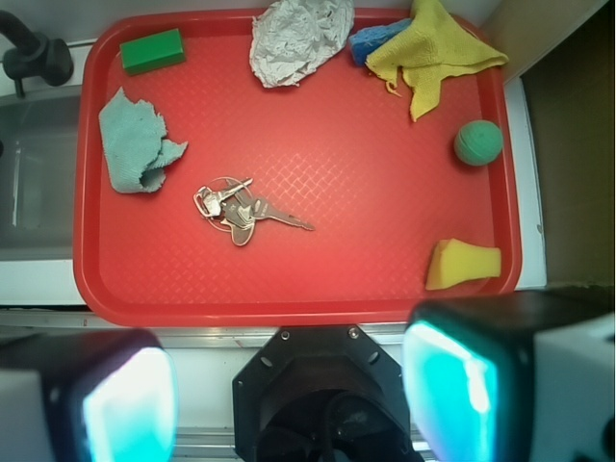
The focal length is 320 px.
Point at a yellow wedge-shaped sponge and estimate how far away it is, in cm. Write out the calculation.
Position in the image: (462, 265)
Endpoints: (463, 242), (463, 282)
Apparent size = 282 - 242 = 40 px
True size ~ 3.7 cm
Depth = focal length * true size / apparent size = 320 * 3.7 / 40 = 29.6 cm
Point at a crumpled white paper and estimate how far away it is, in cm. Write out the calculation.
Position in the image: (297, 38)
Endpoints: (251, 44), (345, 44)
Apparent size = 345 - 251 = 94 px
True size ~ 8.9 cm
Depth = focal length * true size / apparent size = 320 * 8.9 / 94 = 30.3 cm
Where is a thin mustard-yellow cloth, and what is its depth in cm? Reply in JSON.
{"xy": [430, 52], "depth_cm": 27.4}
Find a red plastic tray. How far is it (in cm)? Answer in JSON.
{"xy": [290, 288], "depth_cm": 29.8}
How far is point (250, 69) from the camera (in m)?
0.310
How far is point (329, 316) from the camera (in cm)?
28.4
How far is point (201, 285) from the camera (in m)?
0.299
